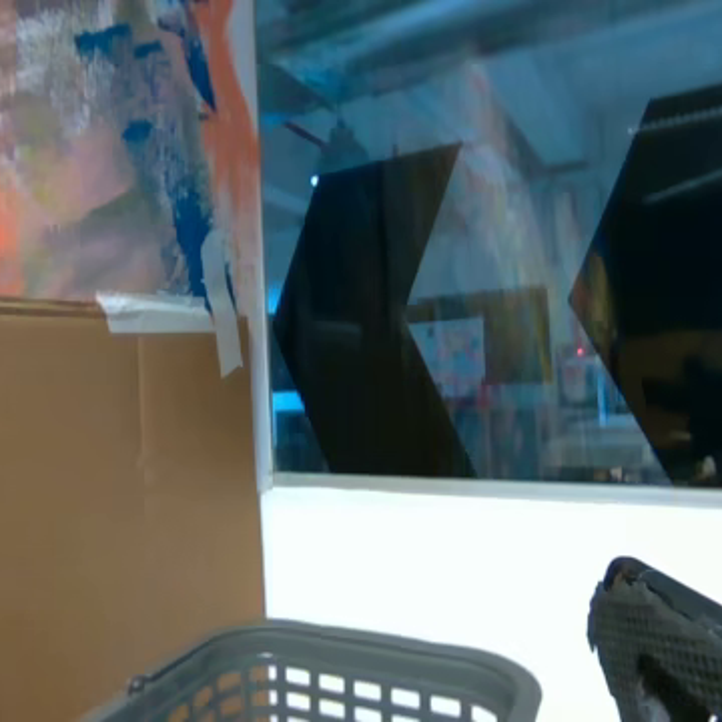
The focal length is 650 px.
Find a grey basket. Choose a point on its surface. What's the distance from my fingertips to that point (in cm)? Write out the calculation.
Where the fingertips would meet: pixel (270, 592), depth ≈ 9.5 cm
Grey basket: pixel (279, 670), depth ≈ 60.2 cm
Forward = object depth − fingertip depth = 60.2 − 9.5 = 50.7 cm
Right of the fingertips ≈ 0.3 cm
Down from the fingertips ≈ 25.3 cm
Total distance = √(forward² + right² + down²) = √(50.7² + 0.3² + 25.3²) = 56.7 cm
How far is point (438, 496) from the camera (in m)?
0.781
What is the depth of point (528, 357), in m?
0.746
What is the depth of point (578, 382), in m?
0.717
